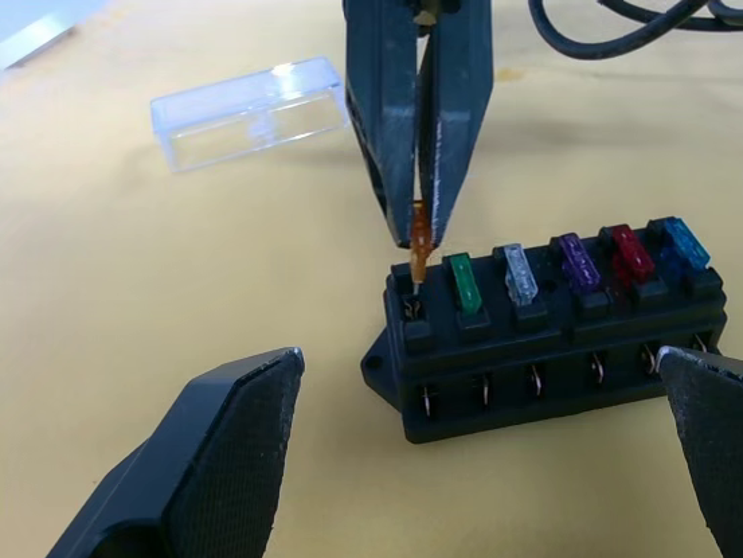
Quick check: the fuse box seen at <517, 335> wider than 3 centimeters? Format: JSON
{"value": true}
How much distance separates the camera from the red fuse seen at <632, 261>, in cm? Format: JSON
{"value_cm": 14.7}
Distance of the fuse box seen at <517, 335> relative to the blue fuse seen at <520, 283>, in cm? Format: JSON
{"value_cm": 1.4}
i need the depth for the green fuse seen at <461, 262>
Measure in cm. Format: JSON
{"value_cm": 15.3}
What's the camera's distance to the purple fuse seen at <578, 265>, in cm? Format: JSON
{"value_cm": 14.8}
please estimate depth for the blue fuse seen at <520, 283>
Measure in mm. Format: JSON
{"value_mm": 145}
